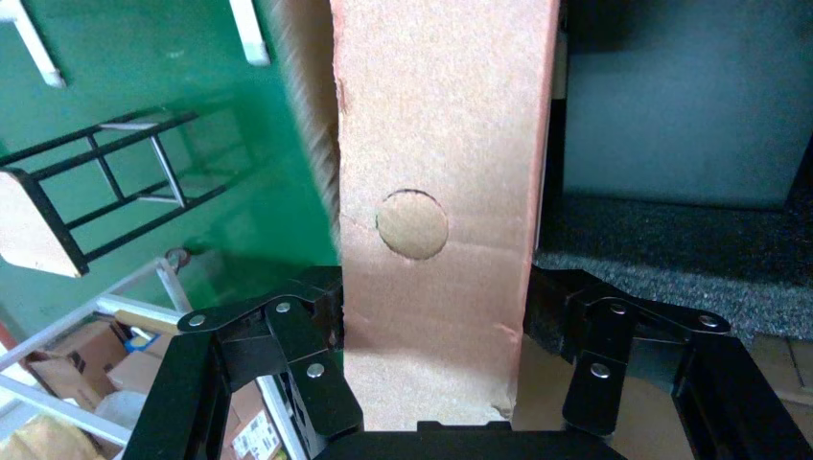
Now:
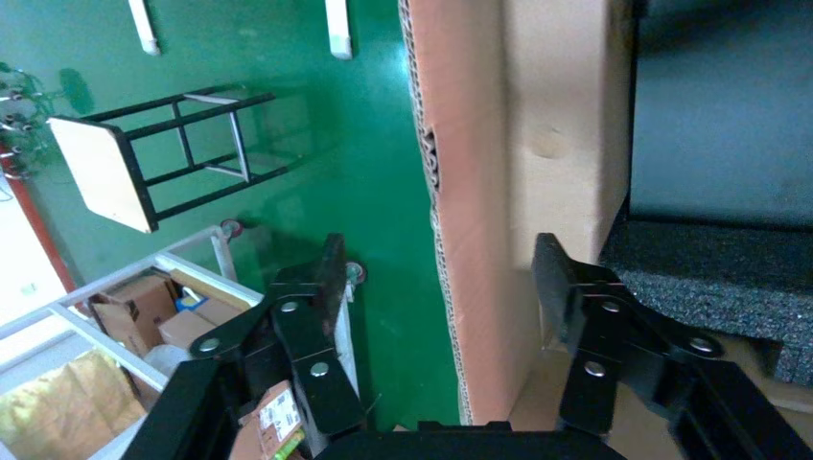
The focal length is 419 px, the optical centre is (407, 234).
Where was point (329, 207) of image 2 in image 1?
[275, 220]
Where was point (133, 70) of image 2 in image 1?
[38, 106]
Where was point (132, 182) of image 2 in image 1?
[49, 225]
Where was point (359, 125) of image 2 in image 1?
[290, 131]
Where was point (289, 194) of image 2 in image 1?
[231, 213]
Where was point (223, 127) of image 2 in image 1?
[149, 154]
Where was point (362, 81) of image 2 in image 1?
[286, 87]
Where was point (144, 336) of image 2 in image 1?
[94, 387]
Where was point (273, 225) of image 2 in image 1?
[224, 248]
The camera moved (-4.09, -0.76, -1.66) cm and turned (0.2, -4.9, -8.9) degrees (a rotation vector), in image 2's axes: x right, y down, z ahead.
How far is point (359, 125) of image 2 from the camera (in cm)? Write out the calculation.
In image 1: (290, 131)
Lens distortion: small
With the camera's turn undone = (290, 131) rotated by (-0.2, 4.9, 8.9) degrees = (345, 121)
Disparity in x = 345 - 359 = -14 px
Pixels from centre = 345 - 407 = -62 px
Depth = (focal length × move right - pixels from centre × move ahead) / disparity = (419 × (-4.09) - (-62) × (-1.66)) / (-14) = (-1713.71 - 102.92) / (-14) = -1816.63 / (-14) = 129.8 cm
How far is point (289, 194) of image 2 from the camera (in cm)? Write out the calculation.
In image 1: (231, 213)
Lens distortion: small
With the camera's turn undone = (231, 213) rotated by (-0.2, 4.9, 8.9) degrees = (277, 192)
Disparity in x = 277 - 289 = -12 px
Pixels from centre = 277 - 407 = -130 px
Depth = (focal length × move right - pixels from centre × move ahead) / disparity = (419 × (-4.09) - (-130) × (-1.66)) / (-12) = (-1713.71 - 215.8) / (-12) = -1929.51 / (-12) = 160.8 cm
